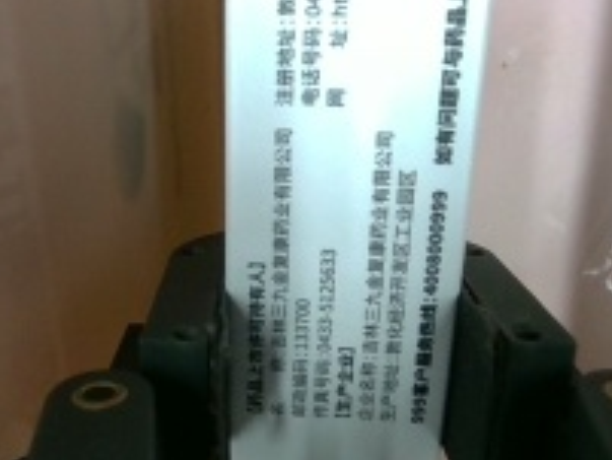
Q: Straight-line distance, the white printed carton at (357, 141) to the point at (409, 208)? Use metres. Use a full sentence.
A: In the real scene, the white printed carton at (357, 141) and the point at (409, 208) are separated by 0.010 meters, point to point.
Q: Straight-line distance, the point at (610, 446) to the point at (220, 287)? Use metres. Use a full sentence.
A: In the real scene, the point at (610, 446) and the point at (220, 287) are separated by 0.049 meters, point to point.
Q: Straight-line distance, the point at (345, 59) to the point at (342, 412)? Use metres. Use a full sentence.
A: In the real scene, the point at (345, 59) and the point at (342, 412) are separated by 0.045 meters, point to point.
Q: Straight-line distance, the point at (482, 266) to the point at (354, 360)? Use metres. Use a full sentence.
A: In the real scene, the point at (482, 266) and the point at (354, 360) are separated by 0.023 meters, point to point.
Q: Depth estimate for the white printed carton at (357, 141), please. Use metres. Use a full sentence.
A: The white printed carton at (357, 141) is at a depth of 0.077 meters.
